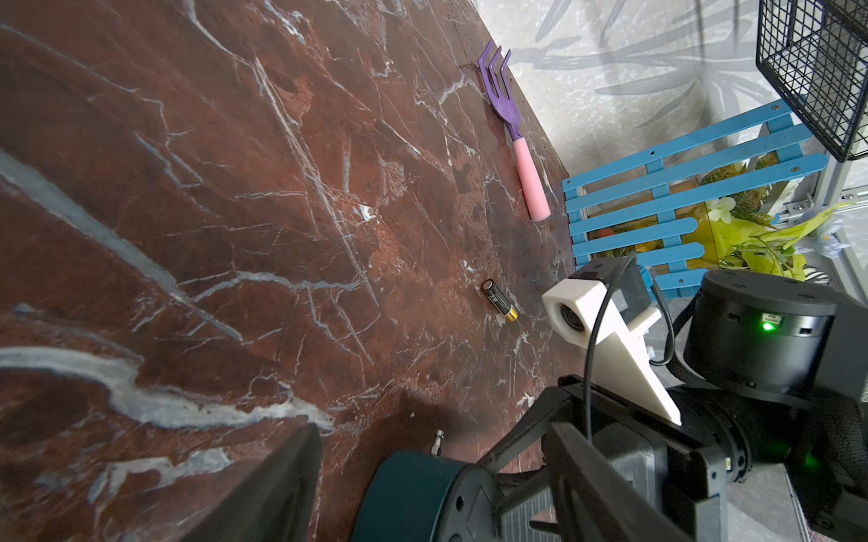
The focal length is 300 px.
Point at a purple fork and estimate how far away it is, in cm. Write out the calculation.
Location: (498, 91)
Edge pixels: (490, 41), (534, 220)
Size in pixels = √((534 − 490)² + (220 − 41)²) = 184 px
Actual size ≈ 24.0 cm
Depth = focal length × actual size / size in pixels = 300 × 24.0 / 184 = 39.1 cm
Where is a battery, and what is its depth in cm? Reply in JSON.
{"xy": [489, 288], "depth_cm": 27.8}
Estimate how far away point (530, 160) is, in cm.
39.7
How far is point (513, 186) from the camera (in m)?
0.387
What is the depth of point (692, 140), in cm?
44.6
